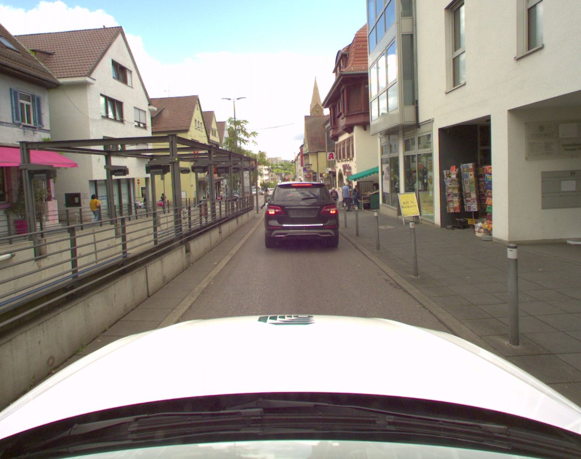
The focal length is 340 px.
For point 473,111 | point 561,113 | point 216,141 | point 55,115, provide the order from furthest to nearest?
1. point 216,141
2. point 55,115
3. point 473,111
4. point 561,113

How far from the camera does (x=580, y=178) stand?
743 centimetres

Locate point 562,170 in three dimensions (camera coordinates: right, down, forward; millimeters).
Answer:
(5878, -1278, 7398)

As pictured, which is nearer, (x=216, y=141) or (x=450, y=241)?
(x=450, y=241)

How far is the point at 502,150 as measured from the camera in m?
7.49

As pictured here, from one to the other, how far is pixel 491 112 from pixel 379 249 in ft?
13.3

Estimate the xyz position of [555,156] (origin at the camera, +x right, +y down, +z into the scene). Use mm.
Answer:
(5723, -1577, 7354)

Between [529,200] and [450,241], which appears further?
[450,241]

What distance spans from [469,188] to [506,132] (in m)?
3.12

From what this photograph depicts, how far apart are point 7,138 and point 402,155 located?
55.2 feet

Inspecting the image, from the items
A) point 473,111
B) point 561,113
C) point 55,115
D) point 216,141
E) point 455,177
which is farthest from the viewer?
point 216,141

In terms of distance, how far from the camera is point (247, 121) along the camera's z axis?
82.7 feet

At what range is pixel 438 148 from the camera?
34.5 feet

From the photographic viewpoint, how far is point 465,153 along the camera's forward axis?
34.4ft

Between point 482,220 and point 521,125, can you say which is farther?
point 482,220

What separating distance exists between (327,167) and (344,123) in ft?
88.2

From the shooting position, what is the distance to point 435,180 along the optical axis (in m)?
11.0

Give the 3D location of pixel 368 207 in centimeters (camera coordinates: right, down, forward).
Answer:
(497, -143, 2190)

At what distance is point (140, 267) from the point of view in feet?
15.1

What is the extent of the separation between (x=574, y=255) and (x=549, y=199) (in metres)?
1.65

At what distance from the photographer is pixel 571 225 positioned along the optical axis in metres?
7.61

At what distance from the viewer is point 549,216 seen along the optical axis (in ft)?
24.9

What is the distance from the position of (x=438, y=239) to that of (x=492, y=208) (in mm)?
1431
